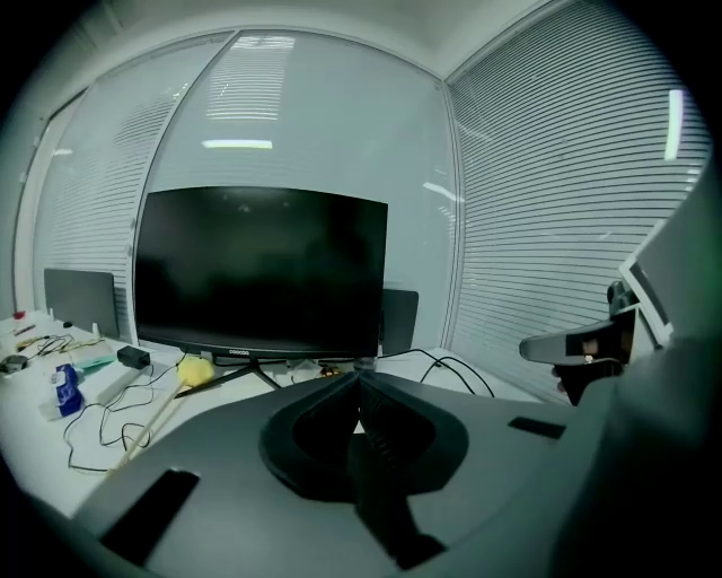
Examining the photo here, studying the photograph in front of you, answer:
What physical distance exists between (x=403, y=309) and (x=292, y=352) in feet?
1.280

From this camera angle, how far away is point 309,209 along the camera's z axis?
0.324 metres

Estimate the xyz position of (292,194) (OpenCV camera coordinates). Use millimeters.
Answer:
(-138, -196, 312)

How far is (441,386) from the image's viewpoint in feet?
1.379

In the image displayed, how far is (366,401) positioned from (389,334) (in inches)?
19.70

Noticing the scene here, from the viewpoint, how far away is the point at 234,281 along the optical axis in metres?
0.293

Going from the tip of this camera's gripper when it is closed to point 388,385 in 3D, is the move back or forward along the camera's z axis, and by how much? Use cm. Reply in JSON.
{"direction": "back", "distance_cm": 2.5}

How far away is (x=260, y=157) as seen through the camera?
42.2 cm

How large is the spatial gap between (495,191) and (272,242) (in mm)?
816

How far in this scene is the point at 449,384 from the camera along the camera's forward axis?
43.0cm

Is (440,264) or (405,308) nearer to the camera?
(405,308)

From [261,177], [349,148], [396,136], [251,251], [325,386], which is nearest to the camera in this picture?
[325,386]

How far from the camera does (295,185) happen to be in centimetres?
47.2

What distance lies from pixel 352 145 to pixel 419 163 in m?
0.297

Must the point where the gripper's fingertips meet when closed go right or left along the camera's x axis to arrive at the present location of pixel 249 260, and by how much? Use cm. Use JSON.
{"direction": "left", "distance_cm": 22.4}

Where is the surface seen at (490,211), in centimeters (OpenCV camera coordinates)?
(53.6, -32.1, 56.1)

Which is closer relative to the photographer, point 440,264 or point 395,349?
point 395,349

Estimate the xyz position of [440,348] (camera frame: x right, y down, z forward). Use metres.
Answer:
(0.367, 0.267, 0.706)

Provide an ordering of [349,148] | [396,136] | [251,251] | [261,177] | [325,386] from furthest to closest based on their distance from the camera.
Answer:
[396,136]
[349,148]
[261,177]
[251,251]
[325,386]

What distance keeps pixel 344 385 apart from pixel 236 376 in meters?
0.419

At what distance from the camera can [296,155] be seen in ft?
1.503

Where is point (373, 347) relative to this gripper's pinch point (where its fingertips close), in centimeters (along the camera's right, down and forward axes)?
(2.5, 8.0, 27.1)

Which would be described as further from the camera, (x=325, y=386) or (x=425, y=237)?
(x=425, y=237)

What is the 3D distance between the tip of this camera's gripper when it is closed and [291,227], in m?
0.309

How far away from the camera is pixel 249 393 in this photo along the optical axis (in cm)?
31.0

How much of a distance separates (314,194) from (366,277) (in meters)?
0.208

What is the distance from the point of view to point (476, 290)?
24.85 inches
